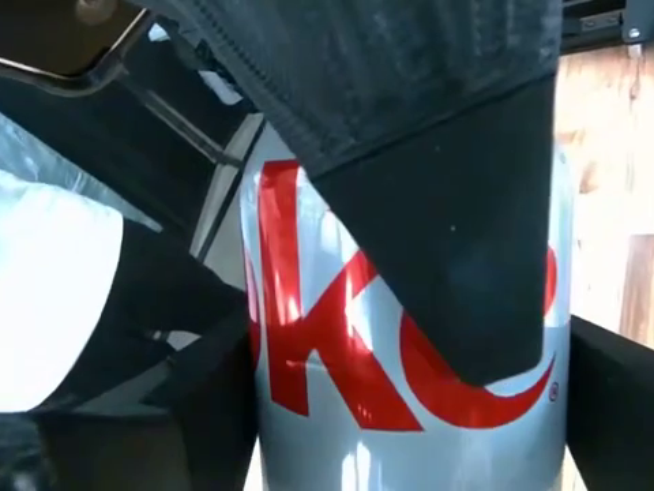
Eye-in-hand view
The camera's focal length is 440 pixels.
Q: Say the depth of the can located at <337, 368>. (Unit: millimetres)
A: 70
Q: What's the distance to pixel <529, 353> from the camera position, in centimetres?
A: 6.4
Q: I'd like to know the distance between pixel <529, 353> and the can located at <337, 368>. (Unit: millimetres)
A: 30
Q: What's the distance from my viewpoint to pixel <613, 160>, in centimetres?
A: 37.5
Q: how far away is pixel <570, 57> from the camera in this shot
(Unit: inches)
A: 17.9
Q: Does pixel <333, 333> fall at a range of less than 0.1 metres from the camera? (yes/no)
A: Yes
